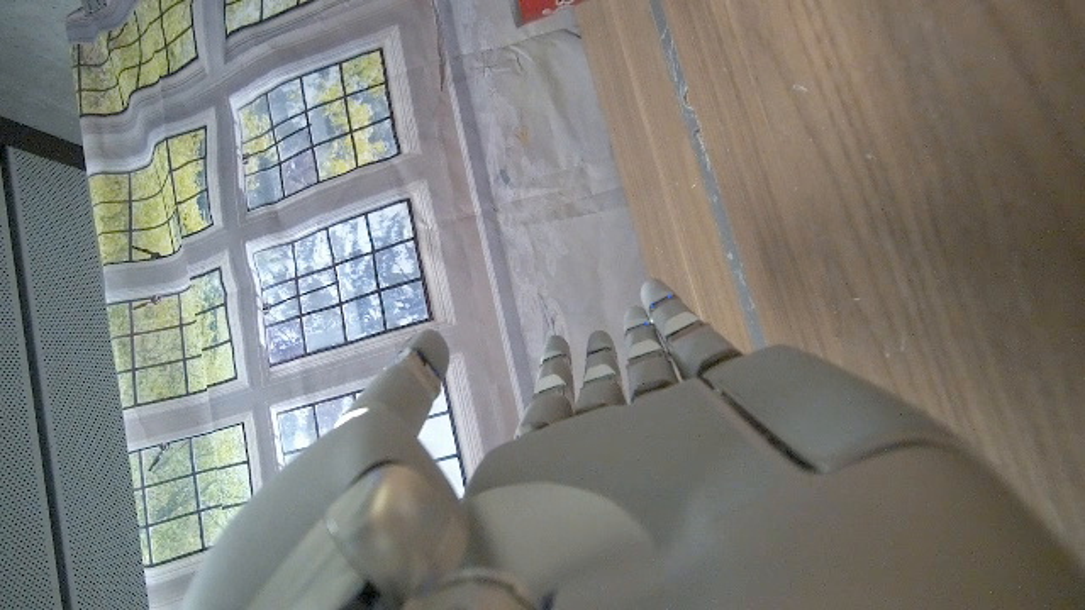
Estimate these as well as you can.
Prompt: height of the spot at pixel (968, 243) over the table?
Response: It's 0 mm up.

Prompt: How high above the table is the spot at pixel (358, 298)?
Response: Its height is 403 mm.

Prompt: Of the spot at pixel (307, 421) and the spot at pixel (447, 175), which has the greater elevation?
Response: The spot at pixel (307, 421) is higher.

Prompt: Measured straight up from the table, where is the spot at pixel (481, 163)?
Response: It's 183 mm up.

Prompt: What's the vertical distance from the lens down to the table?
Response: It's 113 mm up.

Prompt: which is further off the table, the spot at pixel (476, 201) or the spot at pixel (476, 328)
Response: It's the spot at pixel (476, 328).

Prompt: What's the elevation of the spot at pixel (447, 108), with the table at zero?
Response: Its height is 211 mm.

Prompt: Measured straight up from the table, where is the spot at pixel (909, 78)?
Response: Its height is 0 mm.

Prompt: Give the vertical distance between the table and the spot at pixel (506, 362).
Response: It's 215 mm up.

